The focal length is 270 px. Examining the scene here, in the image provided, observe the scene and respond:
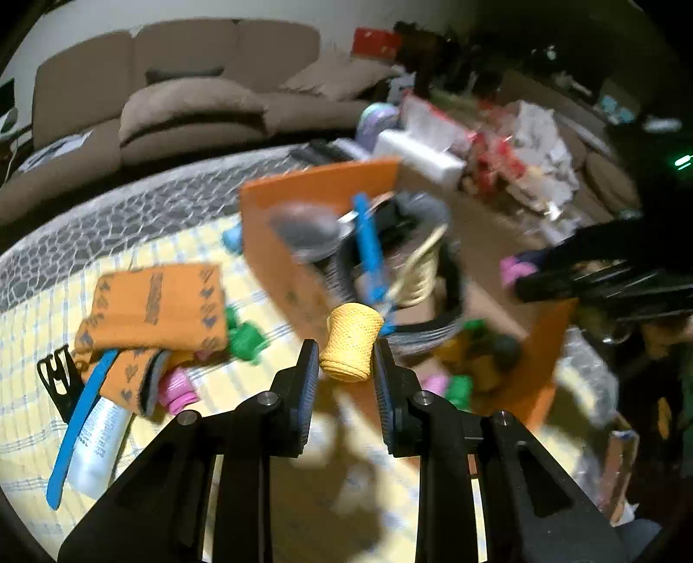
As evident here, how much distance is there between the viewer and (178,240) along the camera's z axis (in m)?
0.29

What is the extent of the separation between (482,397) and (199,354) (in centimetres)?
26.0

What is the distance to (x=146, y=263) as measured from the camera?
249 mm

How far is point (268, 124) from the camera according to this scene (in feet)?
2.90

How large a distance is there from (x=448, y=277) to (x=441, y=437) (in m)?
0.23

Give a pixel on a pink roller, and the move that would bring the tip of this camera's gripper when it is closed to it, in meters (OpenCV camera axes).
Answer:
[176, 388], offset (-0.125, 0.046, 0.029)

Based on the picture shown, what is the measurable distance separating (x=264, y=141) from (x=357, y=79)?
675 millimetres

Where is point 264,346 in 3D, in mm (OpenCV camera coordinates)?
(-69, 58, 220)

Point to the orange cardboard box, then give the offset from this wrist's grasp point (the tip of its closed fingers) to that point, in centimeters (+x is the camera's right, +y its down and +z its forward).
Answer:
[316,186], offset (-3.1, -13.9, 15.8)

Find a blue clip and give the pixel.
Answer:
(78, 429)

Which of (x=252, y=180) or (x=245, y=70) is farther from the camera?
(x=245, y=70)

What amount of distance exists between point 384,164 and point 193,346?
1.031 ft

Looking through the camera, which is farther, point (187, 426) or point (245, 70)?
point (245, 70)

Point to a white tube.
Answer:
(100, 442)

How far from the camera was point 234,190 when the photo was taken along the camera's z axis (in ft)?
1.28

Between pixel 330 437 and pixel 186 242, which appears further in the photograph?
pixel 186 242

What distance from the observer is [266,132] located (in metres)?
0.89

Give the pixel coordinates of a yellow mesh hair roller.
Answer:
(351, 347)

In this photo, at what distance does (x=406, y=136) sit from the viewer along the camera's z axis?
0.49m

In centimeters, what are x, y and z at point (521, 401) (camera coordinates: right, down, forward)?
(13.9, 9.5, 16.0)

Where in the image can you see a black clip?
(56, 377)

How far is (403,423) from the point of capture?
0.07 meters

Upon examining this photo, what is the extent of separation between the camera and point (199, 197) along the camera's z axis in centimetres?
36.0
